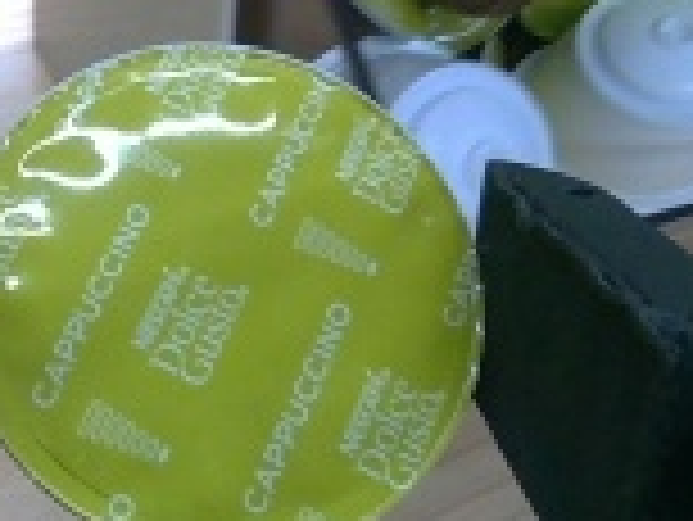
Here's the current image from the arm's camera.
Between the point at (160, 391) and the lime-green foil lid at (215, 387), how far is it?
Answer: 5 mm
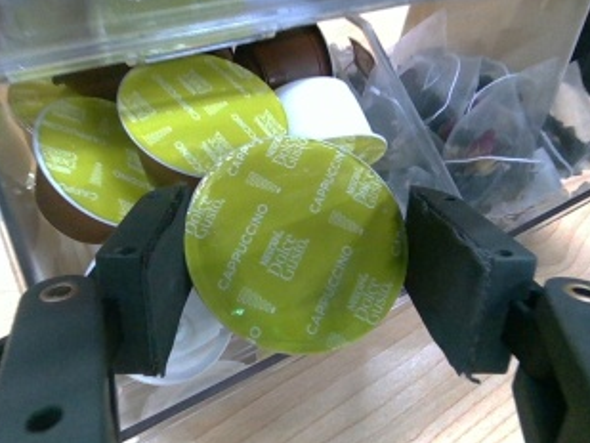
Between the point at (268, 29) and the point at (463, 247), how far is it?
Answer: 85 mm
